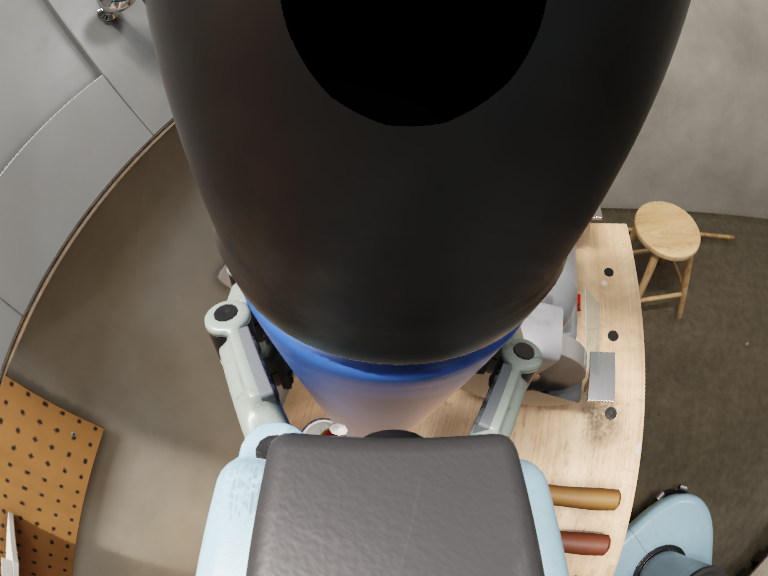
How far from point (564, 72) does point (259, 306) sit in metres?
0.047

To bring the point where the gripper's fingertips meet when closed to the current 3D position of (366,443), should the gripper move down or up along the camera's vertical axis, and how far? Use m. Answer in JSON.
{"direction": "down", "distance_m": 0.023}

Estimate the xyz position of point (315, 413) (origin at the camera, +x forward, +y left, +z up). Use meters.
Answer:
(0.535, 0.125, -0.229)

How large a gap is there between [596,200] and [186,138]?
0.144 ft

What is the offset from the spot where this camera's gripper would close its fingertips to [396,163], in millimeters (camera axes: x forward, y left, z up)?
(-126, -2, 3)

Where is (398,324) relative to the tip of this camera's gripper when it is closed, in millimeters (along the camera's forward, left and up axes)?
(-108, -3, -9)

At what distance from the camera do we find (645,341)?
103.3 cm

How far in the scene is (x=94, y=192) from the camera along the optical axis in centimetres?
13.9

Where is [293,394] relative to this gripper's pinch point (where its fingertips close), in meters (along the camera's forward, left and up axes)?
(0.434, 0.177, -0.214)

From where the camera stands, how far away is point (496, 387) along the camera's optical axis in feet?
0.282

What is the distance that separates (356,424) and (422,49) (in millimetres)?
121

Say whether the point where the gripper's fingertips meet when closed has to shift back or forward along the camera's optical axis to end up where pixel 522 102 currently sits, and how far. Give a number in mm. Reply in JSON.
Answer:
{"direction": "back", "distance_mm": 130}

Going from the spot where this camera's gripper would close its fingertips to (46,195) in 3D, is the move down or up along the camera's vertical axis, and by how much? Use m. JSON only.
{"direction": "up", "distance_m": 0.053}

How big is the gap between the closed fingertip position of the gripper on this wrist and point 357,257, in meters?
0.117

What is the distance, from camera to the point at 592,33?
0.011 metres

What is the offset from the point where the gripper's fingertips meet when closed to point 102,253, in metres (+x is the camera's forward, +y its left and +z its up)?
(0.143, 0.359, 0.039)

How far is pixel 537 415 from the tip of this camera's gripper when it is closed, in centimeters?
37.1

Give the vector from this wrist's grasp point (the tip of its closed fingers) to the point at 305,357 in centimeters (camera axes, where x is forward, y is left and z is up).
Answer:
(-9.0, 1.3, -1.8)

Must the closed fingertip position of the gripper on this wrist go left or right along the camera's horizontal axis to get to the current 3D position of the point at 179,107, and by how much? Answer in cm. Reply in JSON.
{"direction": "left", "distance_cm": 1.8}

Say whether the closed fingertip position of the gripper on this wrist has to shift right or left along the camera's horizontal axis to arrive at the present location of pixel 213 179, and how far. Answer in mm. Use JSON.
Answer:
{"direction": "left", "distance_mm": 16}
